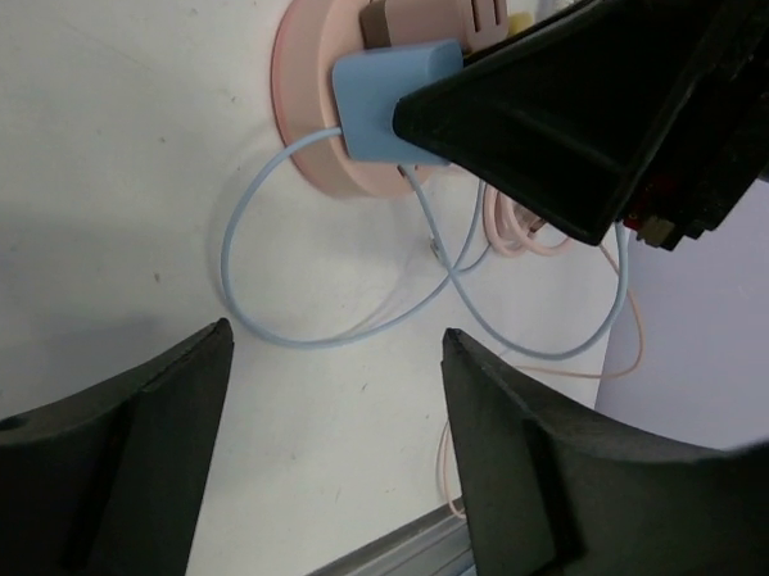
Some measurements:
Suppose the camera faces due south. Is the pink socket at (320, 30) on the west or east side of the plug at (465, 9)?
east
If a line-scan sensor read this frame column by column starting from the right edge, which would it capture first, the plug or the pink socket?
the plug
